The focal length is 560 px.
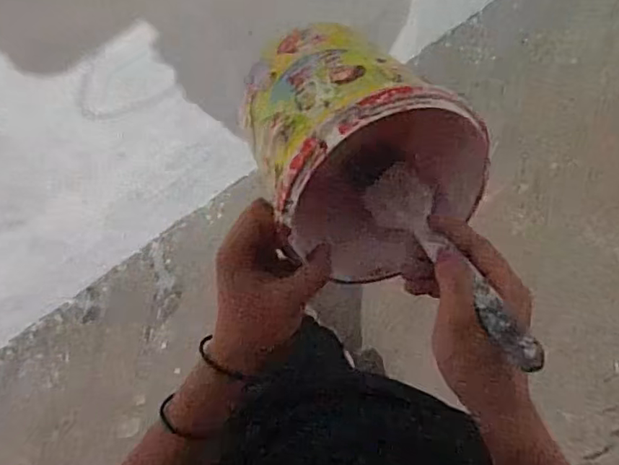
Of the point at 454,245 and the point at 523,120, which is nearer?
the point at 454,245

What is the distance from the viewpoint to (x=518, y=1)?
5.148 feet

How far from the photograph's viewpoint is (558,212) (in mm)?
1635

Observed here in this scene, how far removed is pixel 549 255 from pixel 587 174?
0.846 ft

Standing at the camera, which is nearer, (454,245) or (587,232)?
(454,245)

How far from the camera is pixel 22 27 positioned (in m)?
0.639

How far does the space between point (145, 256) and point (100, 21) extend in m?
0.975

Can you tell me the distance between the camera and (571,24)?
1631mm

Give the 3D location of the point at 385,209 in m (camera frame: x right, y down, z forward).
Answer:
(0.064, -0.019, 0.470)

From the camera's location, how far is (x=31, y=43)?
2.148 ft

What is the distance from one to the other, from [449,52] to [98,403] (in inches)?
56.82

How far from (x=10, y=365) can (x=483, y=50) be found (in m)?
1.650

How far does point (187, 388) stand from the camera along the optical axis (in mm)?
443

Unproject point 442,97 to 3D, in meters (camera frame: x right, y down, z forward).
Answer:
(0.089, -0.090, 0.375)

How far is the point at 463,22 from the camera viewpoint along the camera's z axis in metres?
1.566

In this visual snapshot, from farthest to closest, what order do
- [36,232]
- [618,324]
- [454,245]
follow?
[618,324] → [36,232] → [454,245]

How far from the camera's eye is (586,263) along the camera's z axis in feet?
5.297

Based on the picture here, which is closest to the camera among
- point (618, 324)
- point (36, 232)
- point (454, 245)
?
point (454, 245)

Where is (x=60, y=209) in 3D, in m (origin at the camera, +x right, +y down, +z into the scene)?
(-0.469, -0.043, 1.062)

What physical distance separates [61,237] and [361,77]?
916 millimetres

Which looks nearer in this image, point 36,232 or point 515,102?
point 36,232

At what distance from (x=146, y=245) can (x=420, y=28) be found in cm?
95.5

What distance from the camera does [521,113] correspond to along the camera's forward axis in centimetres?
163.3
